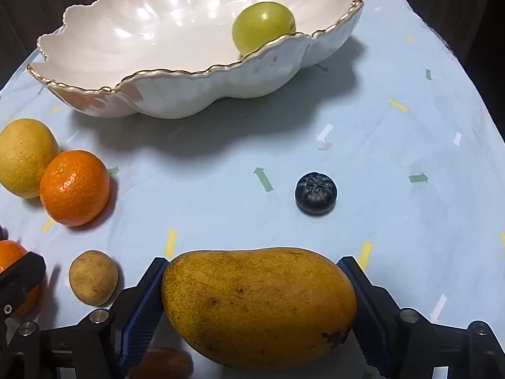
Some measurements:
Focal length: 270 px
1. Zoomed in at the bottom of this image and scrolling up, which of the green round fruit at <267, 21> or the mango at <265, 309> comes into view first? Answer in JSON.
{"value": "the mango"}
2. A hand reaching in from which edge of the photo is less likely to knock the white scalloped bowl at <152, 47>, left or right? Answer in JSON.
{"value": "right"}
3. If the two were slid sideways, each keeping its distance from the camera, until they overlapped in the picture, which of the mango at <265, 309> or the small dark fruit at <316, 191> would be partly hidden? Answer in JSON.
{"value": "the small dark fruit"}
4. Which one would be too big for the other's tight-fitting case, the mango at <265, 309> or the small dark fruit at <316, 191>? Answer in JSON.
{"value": "the mango"}
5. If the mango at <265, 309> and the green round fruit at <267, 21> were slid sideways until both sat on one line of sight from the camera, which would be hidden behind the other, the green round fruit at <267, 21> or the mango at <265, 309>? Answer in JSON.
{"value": "the green round fruit"}
